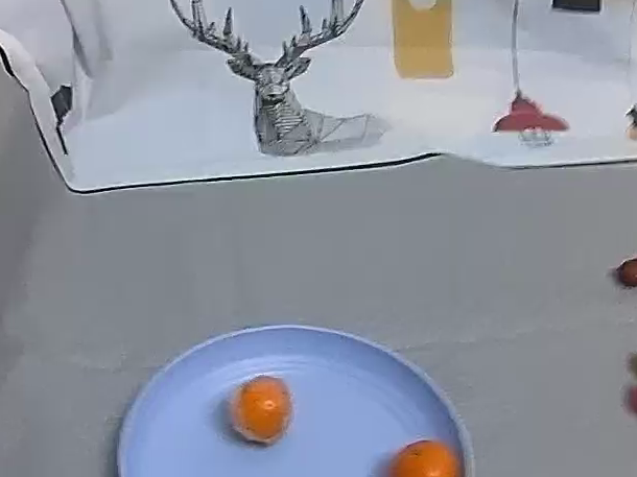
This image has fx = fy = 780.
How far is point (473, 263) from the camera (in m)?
0.57
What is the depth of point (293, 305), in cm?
54.7
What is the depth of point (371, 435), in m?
0.46
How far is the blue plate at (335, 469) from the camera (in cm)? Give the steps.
Real span ≈ 19.6 cm
Edge pixels: (117, 469), (469, 469)
Span in the image = 469 - 117 = 352 px
Distance from the camera = focal length * real span / span in the image = 780 * 19.6 / 352 = 43.4 cm
